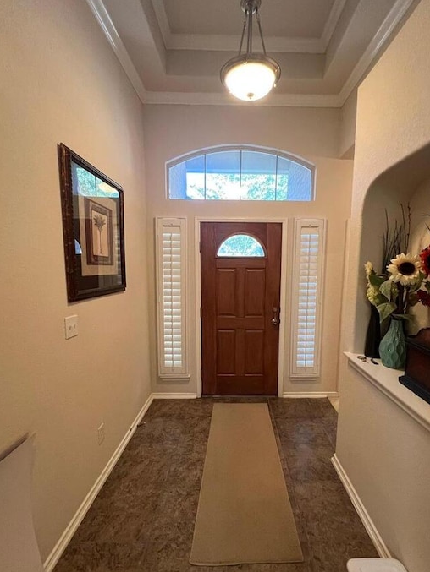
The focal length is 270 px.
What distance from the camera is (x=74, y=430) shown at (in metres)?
1.56

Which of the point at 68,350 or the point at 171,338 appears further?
the point at 171,338

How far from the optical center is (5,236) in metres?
1.14

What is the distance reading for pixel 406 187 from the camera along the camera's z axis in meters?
1.61

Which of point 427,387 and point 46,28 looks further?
point 46,28

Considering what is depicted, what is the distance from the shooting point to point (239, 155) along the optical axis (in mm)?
2993

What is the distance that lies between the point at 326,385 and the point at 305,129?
2.78 meters

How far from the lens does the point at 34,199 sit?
4.29 ft

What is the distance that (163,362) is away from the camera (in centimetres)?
304

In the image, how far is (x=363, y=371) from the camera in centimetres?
153

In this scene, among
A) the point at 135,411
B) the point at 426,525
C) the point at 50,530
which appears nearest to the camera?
the point at 426,525

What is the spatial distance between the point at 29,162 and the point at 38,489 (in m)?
1.48

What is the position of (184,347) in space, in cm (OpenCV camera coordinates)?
(-32, 71, 303)

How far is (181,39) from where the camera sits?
8.39 ft

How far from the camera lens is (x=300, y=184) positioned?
9.89ft

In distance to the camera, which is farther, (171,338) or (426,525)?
(171,338)

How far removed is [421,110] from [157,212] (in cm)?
233

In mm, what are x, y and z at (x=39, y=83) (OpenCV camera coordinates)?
(-787, -913, 1372)

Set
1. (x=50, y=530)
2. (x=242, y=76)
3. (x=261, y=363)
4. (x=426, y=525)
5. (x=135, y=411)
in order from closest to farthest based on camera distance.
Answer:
(x=426, y=525), (x=50, y=530), (x=242, y=76), (x=135, y=411), (x=261, y=363)

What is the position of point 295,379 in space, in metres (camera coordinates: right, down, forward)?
(0.95, 1.10, 2.99)

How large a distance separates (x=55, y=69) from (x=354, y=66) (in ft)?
7.48

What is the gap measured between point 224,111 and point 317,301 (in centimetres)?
220

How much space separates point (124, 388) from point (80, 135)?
1839mm
